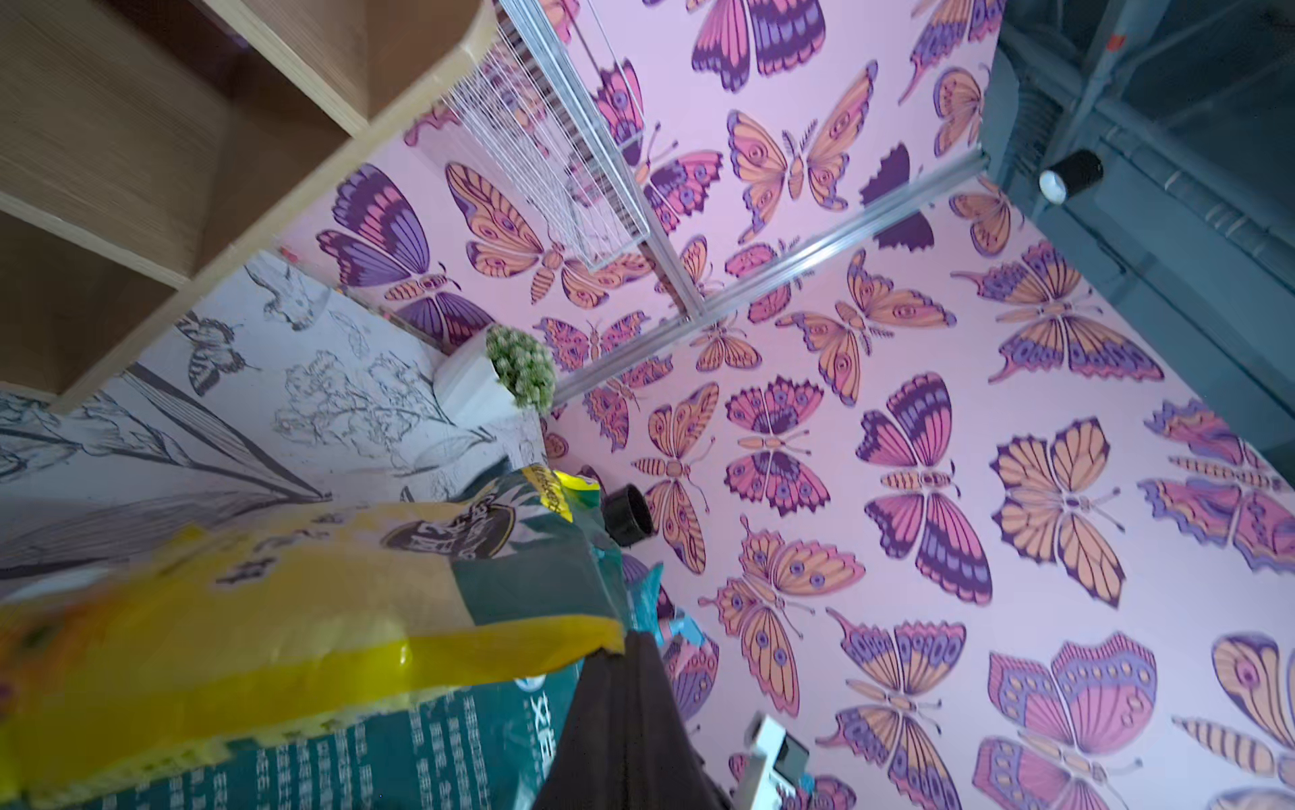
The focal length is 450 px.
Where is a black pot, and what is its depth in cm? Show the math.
Pixel: (627, 518)
Opposite edges: (615, 492), (638, 541)
Span in pixels = √((638 − 615)² + (541 − 492)²) = 54 px
Physical span ≈ 8.4 cm
Distance from the camera = focal length × physical span / span in pixels = 450 × 8.4 / 54 = 70.0 cm
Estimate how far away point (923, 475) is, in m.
0.684
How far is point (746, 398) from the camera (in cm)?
84.4
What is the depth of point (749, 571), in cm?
75.0
